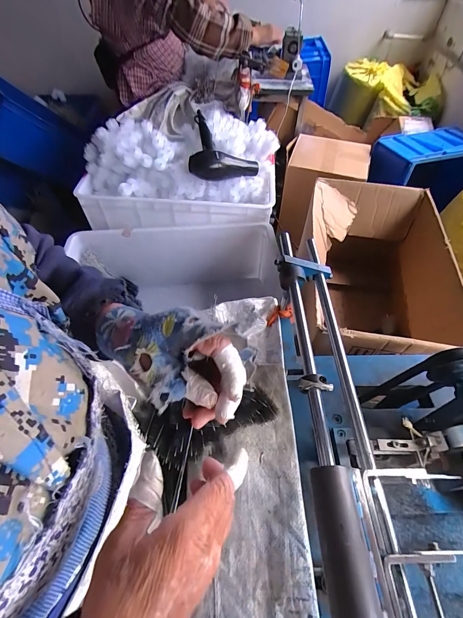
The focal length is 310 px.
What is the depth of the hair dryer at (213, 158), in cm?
100.8
